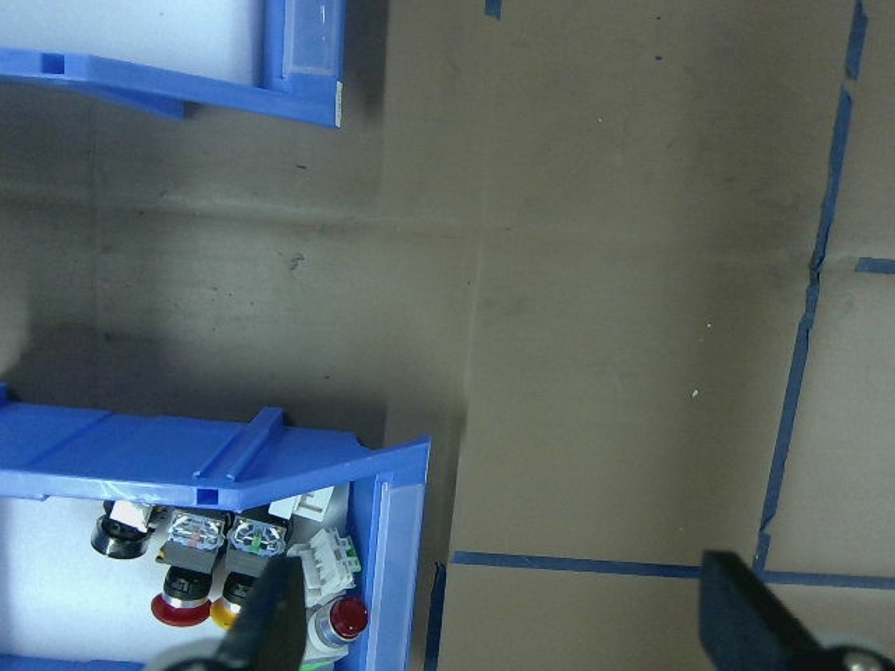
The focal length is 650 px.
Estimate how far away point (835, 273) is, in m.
0.446
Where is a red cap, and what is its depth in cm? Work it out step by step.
Location: (350, 618)
Edges: (330, 618), (367, 618)
Size in pixels = 367 - 330 = 37 px
Actual size ≈ 2.3 cm
Depth = focal length · actual size / size in pixels = 650 · 2.3 / 37 = 40.4 cm
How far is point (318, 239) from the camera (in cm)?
43.2
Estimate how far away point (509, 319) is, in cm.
44.6
